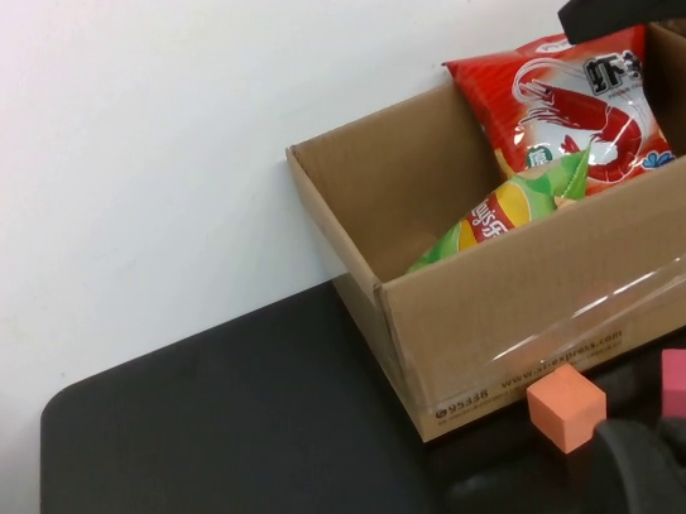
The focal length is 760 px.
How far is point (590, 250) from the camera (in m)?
0.484
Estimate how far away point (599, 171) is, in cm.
59.3
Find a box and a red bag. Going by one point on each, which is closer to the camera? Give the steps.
Box: at (552, 310), depth ≈ 50.2 cm
Red bag: at (579, 107), depth ≈ 59.6 cm
Depths: 50.2 < 59.6
Closer to the camera: box
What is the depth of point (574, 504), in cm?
48.1
